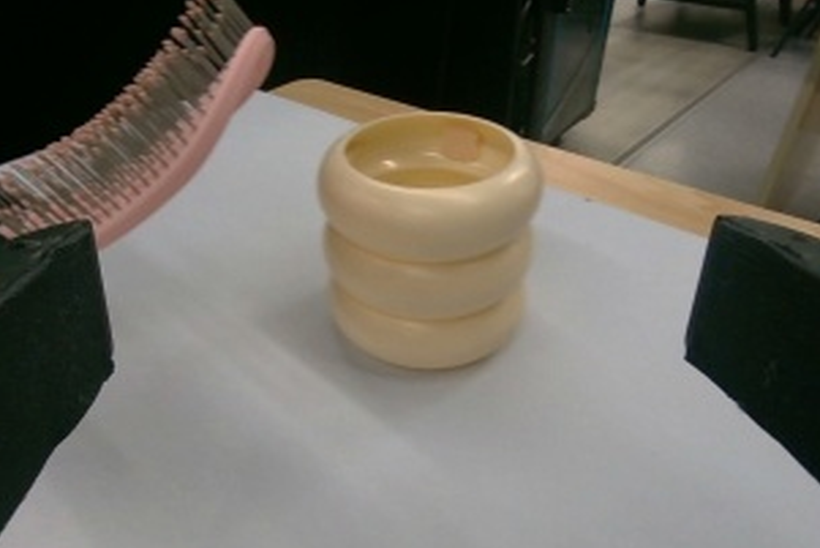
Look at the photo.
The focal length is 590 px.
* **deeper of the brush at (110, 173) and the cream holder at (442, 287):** cream holder
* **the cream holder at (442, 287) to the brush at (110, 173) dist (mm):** 140
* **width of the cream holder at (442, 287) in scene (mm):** 96
